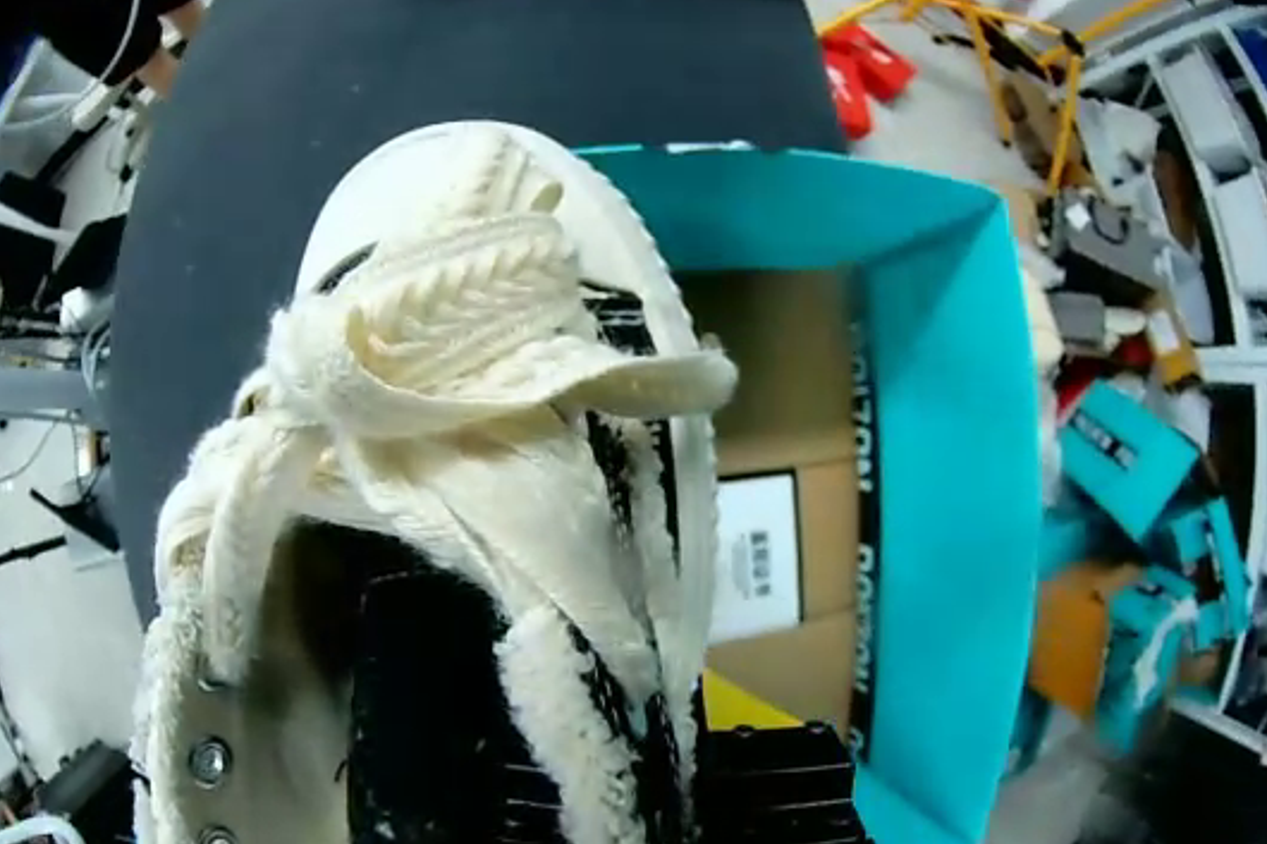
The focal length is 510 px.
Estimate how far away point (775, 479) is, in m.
0.34
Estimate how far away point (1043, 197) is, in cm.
108.6
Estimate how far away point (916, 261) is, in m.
0.25
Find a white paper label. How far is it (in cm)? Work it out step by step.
Pixel: (756, 539)
Edge pixels: (755, 476), (755, 634)
Apparent span = 634 - 476 = 158 px
Physical span ≈ 11.1 cm
Depth = focal length · physical span / apparent span = 510 · 11.1 / 158 = 35.8 cm
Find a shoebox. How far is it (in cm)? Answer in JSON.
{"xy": [904, 433], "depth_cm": 29.0}
